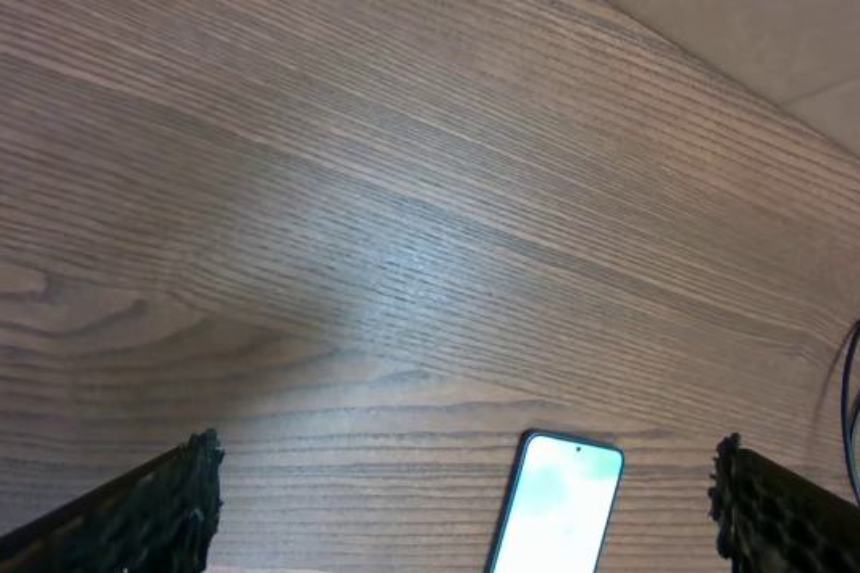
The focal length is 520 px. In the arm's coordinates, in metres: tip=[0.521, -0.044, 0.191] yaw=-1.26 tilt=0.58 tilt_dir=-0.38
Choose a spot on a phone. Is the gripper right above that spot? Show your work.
Phone: at (569, 468)
Where the gripper would land: (327, 341)
Offset right in the image ~ 0.147 m
Offset up in the image ~ -0.084 m
Image right, in the arm's axes = (cos(yaw), sin(yaw)) = (cos(-1.26), sin(-1.26)) = (0.306, -0.952)
Image up, in the arm's axes = (-sin(yaw), cos(yaw)) = (0.952, 0.306)
Move = offset right * image right + offset up * image up = 0.147 * (0.306, -0.952) + (-0.084) * (0.952, 0.306) = (-0.035, -0.166) m
Goal = tip + move = (0.521, -0.044) + (-0.035, -0.166) = (0.486, -0.210) m
Length of the move = sqrt((-0.035)**2 + (-0.166)**2) = 0.170 m
Lined up (within 0.02 m)? 0.170 >= 0.02, so no
